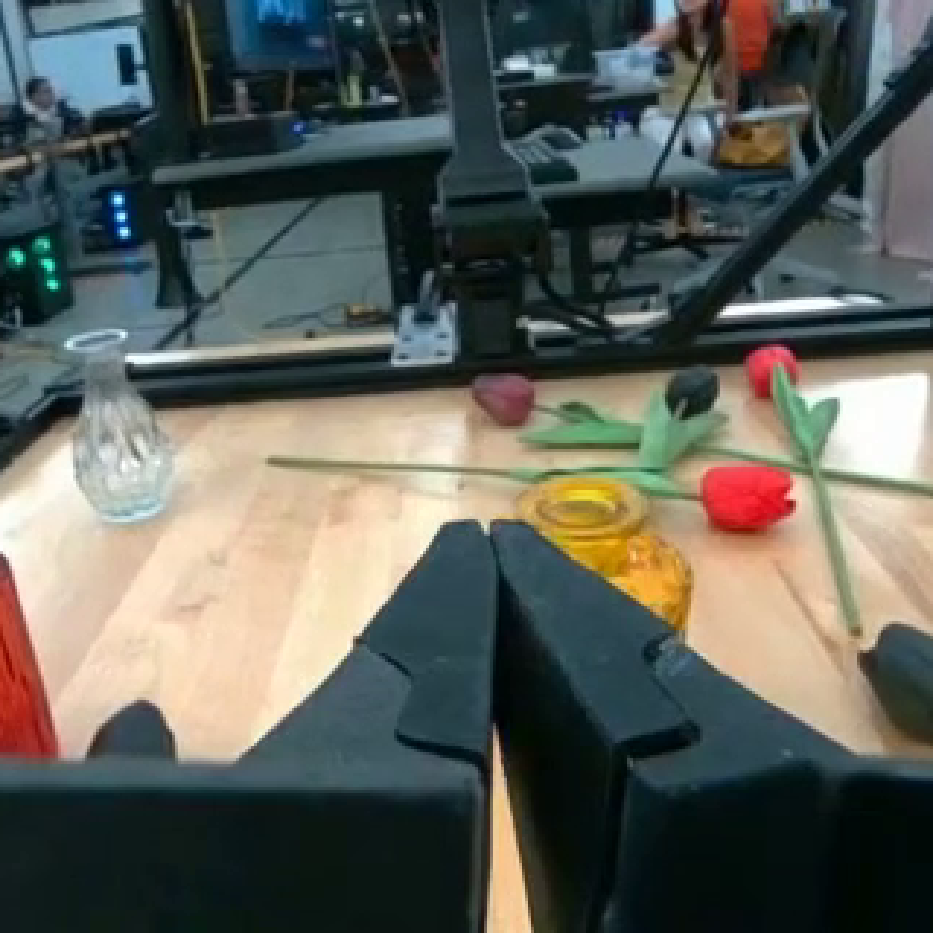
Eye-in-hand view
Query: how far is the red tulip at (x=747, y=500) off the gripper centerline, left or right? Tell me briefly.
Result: Roughly 16.5cm to the right.
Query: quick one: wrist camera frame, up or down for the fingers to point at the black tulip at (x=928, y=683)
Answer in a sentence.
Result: It's down.
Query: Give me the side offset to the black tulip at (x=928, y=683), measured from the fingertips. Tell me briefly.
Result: About 17.2cm to the right.
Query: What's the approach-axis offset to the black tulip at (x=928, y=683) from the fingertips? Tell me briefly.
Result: About 17.8cm along the axis.
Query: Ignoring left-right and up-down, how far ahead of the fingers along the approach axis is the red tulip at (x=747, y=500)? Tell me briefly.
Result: 34.3cm from the fingertips.
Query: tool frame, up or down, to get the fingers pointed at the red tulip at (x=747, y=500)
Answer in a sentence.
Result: It's down.
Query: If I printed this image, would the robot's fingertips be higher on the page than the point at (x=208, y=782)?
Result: Yes.
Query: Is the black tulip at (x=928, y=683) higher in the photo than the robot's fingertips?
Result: No.
